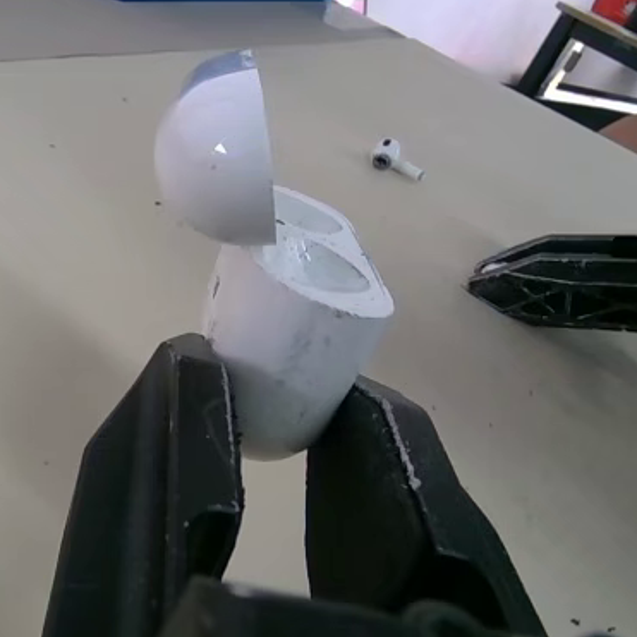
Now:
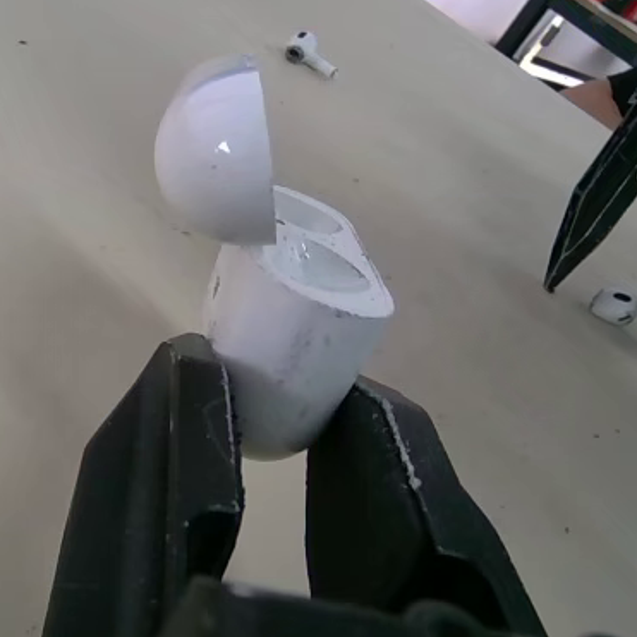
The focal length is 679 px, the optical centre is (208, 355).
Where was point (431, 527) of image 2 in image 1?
on the gripper
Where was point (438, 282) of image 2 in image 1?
[576, 390]
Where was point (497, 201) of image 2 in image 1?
hidden
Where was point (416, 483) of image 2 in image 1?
on the gripper
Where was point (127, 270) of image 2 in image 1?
hidden
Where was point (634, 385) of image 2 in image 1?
out of view
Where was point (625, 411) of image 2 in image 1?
out of view
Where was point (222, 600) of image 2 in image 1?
on the gripper
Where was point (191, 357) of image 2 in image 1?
on the gripper
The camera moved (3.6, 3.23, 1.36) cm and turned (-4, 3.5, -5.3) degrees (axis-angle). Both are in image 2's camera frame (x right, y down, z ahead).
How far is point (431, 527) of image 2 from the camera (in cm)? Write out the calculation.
Same point in image 1: it moves with the camera, so can't triangulate
Estimated depth ≈ 6.4 cm
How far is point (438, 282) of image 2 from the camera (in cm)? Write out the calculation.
Same point in image 1: (576, 390)
Lens distortion: small
Corrected for the turn = (576, 390) rotated by (4, -3.5, 5.3) degrees = (521, 373)
Disparity in y = 373 - 282 = 91 px
Pixels from centre = 373 - 355 = 18 px
Depth = (focal length * move down - pixels from centre * move ahead) / disparity = (679 * 3.23 - 18 * 1.36) / 91 = (2193.17 - 24.48) / 91 = 2168.69 / 91 = 23.8 cm
